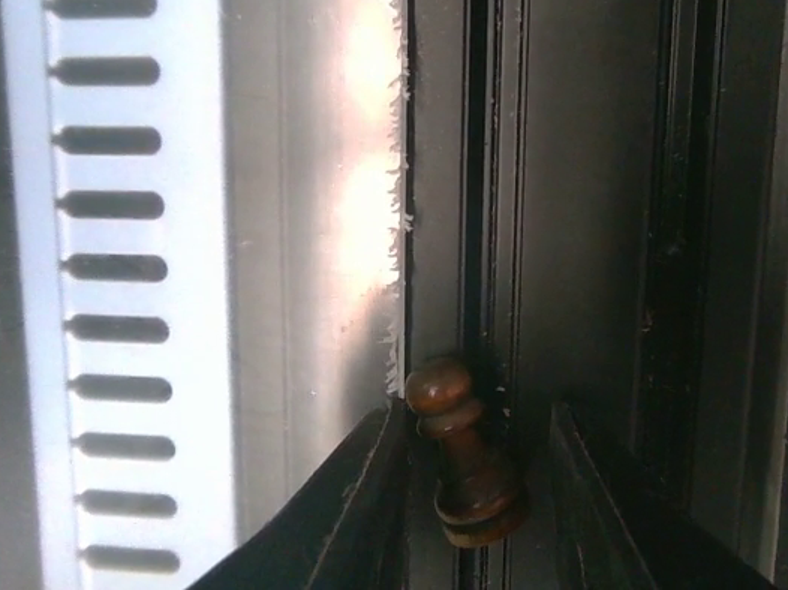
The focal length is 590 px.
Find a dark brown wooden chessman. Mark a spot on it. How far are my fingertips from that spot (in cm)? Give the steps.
Where the fingertips would meet: pixel (479, 436), depth ≈ 9.6 cm
Dark brown wooden chessman: pixel (480, 491), depth ≈ 9.0 cm
Forward = object depth - fingertip depth = 9.0 - 9.6 = -0.6 cm
Right of the fingertips ≈ 0.0 cm
Down from the fingertips ≈ 0.7 cm
Total distance = sqrt(forward^2 + right^2 + down^2) = sqrt((-0.6)^2 + 0.0^2 + 0.7^2) = 0.9 cm
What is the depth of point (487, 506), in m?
0.089
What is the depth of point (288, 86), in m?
0.094
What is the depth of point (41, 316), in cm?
10.4
